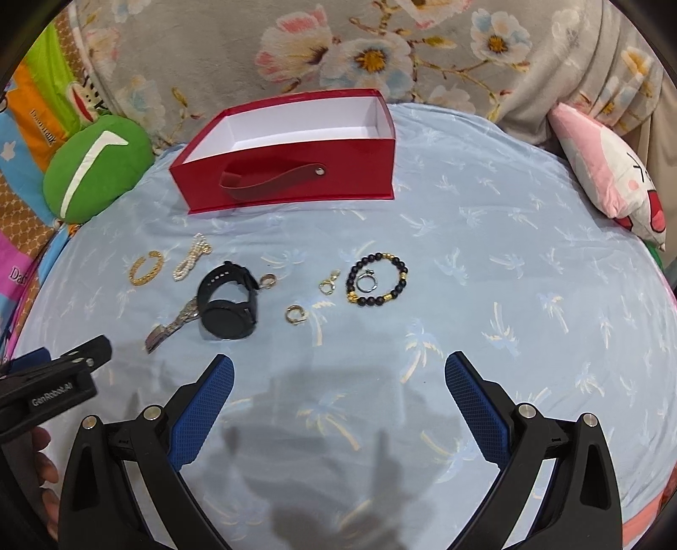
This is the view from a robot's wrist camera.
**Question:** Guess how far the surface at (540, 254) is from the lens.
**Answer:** Around 0.273 m.

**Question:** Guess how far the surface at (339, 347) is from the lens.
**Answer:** Around 0.218 m.

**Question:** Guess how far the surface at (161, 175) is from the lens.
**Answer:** Around 0.479 m.

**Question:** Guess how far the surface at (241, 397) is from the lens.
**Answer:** Around 0.192 m.

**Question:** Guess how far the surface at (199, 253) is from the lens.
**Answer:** Around 0.297 m.

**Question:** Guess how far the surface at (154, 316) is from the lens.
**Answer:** Around 0.246 m.

